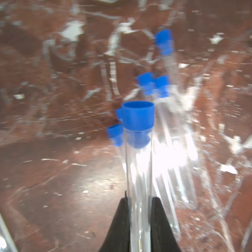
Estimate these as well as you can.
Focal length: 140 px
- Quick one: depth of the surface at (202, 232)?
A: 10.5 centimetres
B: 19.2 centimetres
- B: 19.2 centimetres
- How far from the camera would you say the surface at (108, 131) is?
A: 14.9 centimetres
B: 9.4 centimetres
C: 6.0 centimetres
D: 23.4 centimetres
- A: 14.9 centimetres
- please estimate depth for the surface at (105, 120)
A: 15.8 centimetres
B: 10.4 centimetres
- A: 15.8 centimetres
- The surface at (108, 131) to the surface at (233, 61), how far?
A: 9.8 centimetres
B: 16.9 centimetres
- B: 16.9 centimetres
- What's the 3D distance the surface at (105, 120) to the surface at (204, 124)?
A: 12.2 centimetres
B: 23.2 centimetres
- A: 12.2 centimetres
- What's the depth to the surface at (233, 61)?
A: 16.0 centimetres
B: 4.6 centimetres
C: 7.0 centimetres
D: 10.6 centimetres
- A: 16.0 centimetres
